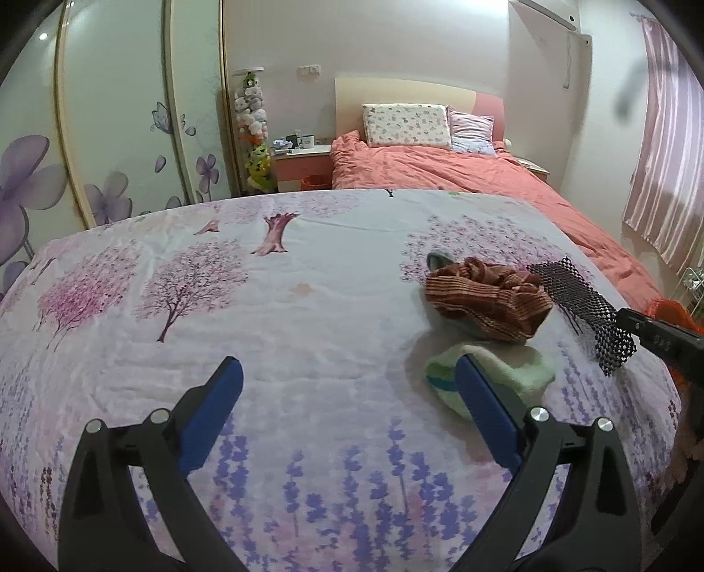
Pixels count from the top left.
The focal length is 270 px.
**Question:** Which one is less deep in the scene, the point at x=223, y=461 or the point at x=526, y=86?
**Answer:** The point at x=223, y=461.

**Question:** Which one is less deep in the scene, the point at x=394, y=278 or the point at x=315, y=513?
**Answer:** The point at x=315, y=513.

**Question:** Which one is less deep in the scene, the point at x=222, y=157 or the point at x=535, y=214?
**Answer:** The point at x=535, y=214.

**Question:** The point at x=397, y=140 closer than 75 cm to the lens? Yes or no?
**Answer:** No.

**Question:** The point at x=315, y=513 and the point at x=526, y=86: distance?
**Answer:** About 302.5 cm.

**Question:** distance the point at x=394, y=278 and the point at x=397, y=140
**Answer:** About 183.5 cm.

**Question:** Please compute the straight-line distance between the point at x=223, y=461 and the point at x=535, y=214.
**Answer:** About 51.0 cm.

